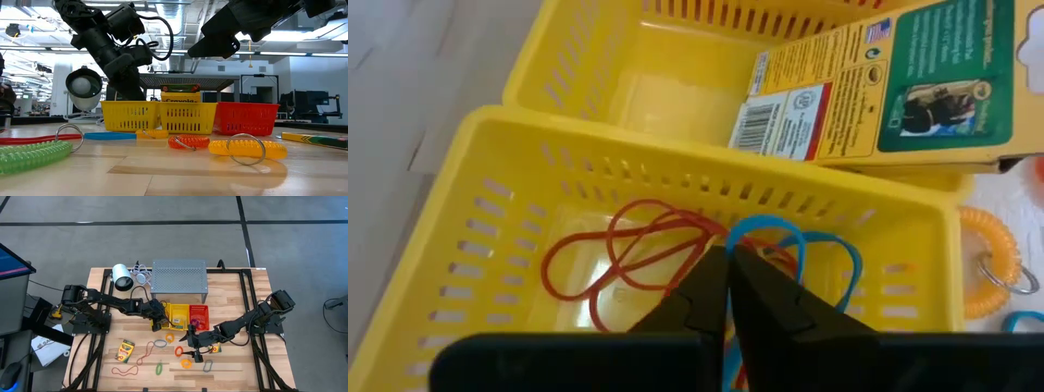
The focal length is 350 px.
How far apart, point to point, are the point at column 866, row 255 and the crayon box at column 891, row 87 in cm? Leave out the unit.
6.1

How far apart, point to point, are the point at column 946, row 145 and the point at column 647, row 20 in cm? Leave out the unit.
15.5

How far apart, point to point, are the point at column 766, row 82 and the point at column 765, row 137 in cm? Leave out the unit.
3.4

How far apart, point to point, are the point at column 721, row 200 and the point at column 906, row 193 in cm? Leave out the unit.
5.9

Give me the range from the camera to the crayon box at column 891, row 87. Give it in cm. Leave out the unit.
12.4

